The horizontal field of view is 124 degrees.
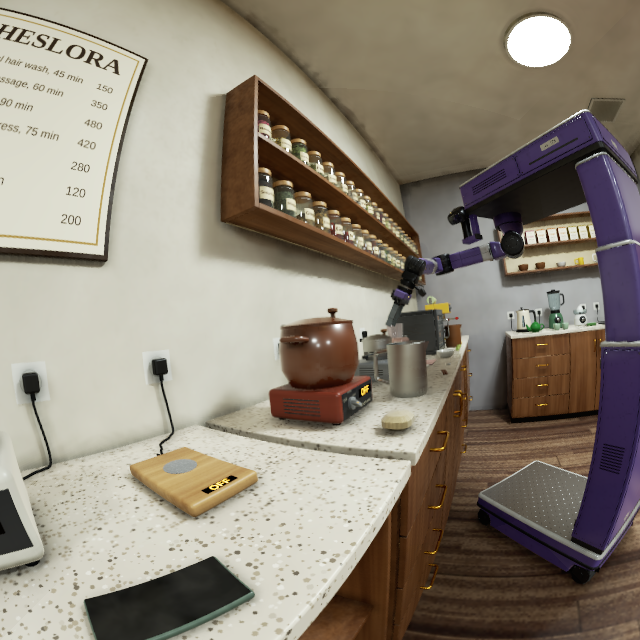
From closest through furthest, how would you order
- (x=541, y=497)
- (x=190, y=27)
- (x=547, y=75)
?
1. (x=190, y=27)
2. (x=541, y=497)
3. (x=547, y=75)

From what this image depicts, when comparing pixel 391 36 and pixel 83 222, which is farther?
pixel 391 36

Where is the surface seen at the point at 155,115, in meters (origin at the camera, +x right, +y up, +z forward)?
(-0.483, 0.601, 0.627)

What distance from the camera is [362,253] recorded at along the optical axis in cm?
147.5

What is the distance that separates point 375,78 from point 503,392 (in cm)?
318.9

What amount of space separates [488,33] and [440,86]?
61.1 cm

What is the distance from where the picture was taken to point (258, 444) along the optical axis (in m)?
0.566

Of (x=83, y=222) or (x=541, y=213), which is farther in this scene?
(x=541, y=213)

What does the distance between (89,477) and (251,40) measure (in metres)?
1.831

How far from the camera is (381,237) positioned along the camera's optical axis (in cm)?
211.3

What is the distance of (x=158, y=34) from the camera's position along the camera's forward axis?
0.566 meters

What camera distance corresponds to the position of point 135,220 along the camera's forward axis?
606 millimetres

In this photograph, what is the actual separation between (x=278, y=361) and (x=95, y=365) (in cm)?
64.6

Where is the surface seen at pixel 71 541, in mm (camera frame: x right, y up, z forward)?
(-294, -262, 188)

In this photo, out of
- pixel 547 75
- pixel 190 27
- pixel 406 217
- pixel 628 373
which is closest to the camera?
pixel 628 373

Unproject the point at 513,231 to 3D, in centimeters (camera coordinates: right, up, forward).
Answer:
(91.4, 41.8, 114.5)

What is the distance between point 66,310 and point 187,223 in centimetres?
41.8

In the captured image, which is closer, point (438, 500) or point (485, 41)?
point (438, 500)

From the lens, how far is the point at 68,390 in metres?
0.438

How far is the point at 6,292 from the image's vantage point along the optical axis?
332mm

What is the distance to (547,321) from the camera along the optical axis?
2.491 metres

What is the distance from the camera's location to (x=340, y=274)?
1566mm

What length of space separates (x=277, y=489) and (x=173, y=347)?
47.4cm
